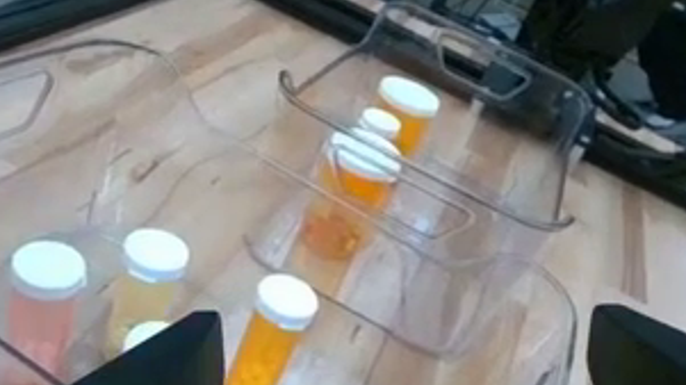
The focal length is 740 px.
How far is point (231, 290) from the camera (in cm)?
39.7
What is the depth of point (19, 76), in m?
0.48
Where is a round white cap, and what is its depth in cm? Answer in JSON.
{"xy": [286, 295], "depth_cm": 31.4}
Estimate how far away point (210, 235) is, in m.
0.43
